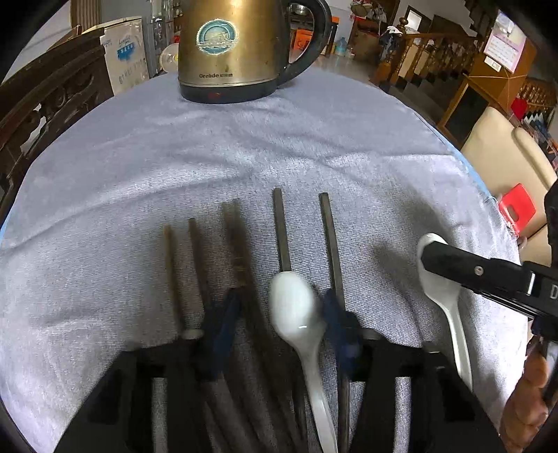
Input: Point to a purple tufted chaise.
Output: Not in frame
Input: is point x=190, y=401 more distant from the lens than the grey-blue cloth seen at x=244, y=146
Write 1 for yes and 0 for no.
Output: 0
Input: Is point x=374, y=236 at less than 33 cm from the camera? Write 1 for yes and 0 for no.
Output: 1
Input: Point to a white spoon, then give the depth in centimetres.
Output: x=293, y=306, 12.0 cm
